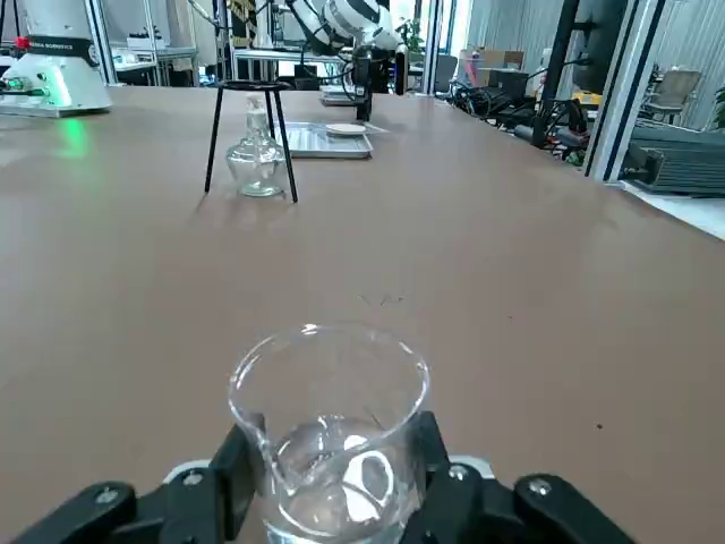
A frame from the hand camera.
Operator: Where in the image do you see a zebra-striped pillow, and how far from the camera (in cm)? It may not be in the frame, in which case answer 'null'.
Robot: null
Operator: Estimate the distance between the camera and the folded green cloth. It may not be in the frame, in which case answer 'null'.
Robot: null
Operator: how far away is the spot at [237, 409] from the camera in this shot
Robot: Close to 16.4cm.
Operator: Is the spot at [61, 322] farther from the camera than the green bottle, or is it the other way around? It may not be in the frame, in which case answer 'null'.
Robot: null
Operator: Is a tripod visible? True or false?
Robot: true
Operator: Please report the distance between the lens and the spot at [188, 167].
Robot: 63.2cm from the camera.
